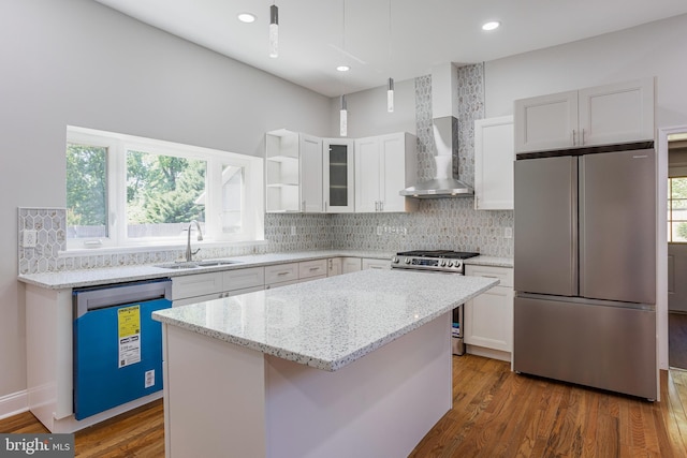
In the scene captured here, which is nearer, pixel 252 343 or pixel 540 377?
pixel 252 343

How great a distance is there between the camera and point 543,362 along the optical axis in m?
3.00

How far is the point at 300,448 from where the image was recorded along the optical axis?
1.31 metres

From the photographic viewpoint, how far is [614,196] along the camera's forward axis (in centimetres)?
270

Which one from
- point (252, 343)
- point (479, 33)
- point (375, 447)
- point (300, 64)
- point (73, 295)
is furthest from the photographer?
point (300, 64)

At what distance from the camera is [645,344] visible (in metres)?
2.64

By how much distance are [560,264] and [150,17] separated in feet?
12.1

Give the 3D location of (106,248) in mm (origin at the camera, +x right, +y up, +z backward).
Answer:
(-1822, -149, -2959)

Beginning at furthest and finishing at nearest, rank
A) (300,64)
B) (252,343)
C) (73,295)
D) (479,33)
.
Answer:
(300,64), (479,33), (73,295), (252,343)

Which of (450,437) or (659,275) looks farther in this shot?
(659,275)

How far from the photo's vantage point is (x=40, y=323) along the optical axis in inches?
92.6

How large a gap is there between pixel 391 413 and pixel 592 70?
11.3ft

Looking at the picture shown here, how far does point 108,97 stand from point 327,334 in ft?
8.85

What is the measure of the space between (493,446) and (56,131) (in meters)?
3.40

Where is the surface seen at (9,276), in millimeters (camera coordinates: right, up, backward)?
(-2127, -300, -2445)

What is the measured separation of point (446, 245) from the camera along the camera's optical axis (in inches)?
168

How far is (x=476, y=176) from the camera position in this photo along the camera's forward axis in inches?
147

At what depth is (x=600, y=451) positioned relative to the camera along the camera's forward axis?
2.08 metres

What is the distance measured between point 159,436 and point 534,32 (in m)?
4.14

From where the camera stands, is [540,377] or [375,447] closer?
[375,447]

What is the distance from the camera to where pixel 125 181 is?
3166 millimetres

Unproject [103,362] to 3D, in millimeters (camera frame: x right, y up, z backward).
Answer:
(-1445, -802, -2316)

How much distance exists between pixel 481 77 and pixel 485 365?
2848 millimetres
